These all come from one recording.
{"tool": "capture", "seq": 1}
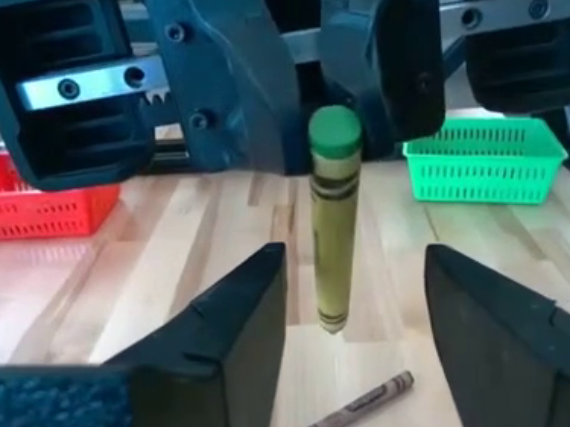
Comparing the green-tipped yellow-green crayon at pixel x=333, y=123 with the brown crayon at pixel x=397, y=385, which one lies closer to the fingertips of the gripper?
The green-tipped yellow-green crayon
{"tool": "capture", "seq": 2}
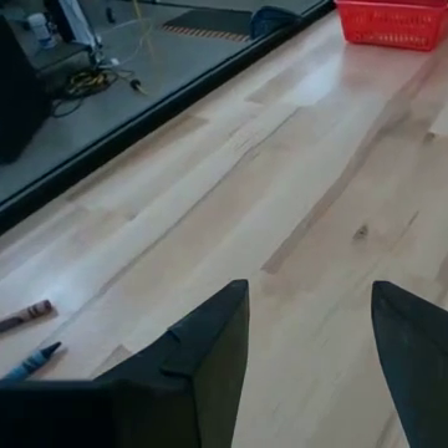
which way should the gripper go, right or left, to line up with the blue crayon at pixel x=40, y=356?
Left
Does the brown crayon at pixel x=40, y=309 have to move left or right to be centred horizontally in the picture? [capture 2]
Right
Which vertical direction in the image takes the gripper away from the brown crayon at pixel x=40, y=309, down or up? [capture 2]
Up
